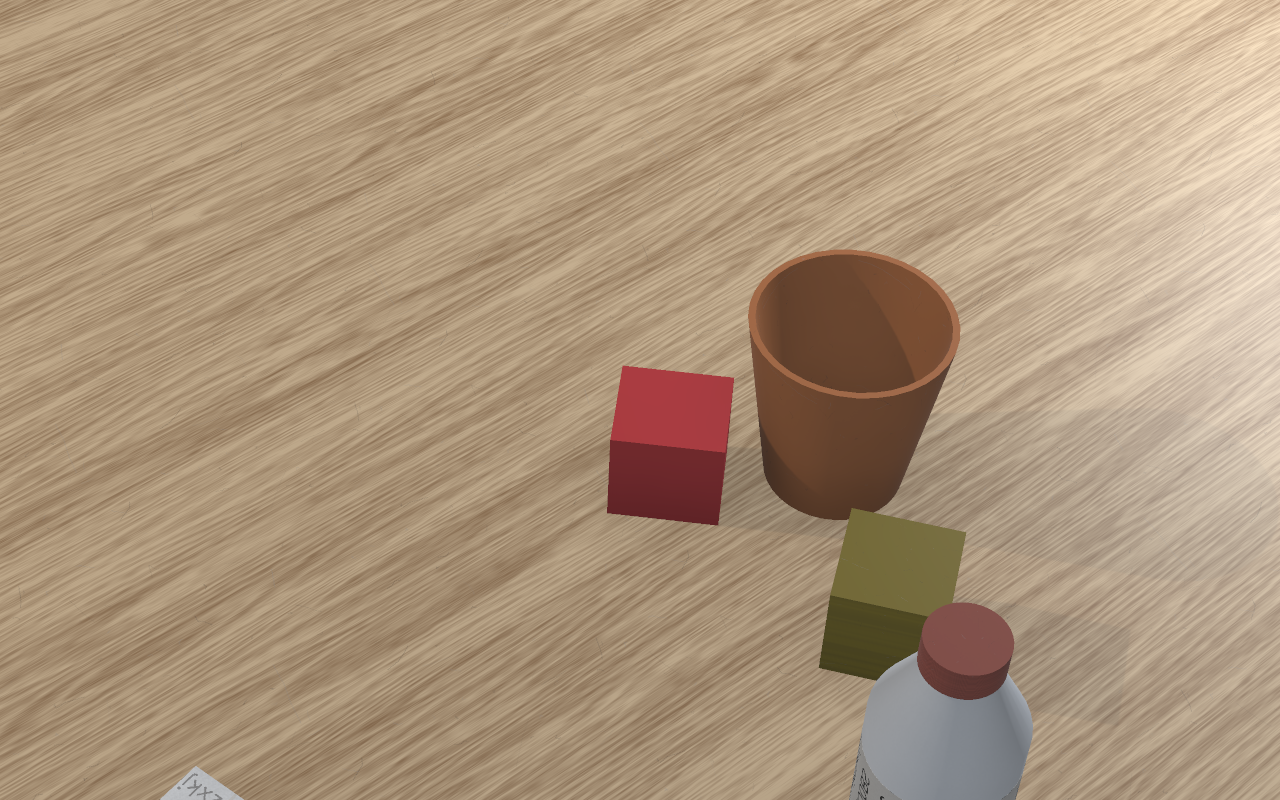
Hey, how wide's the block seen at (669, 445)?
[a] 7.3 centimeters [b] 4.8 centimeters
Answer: [b]
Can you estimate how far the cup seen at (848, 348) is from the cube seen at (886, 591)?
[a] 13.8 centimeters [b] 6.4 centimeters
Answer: [a]
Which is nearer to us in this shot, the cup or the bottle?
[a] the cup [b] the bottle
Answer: [b]
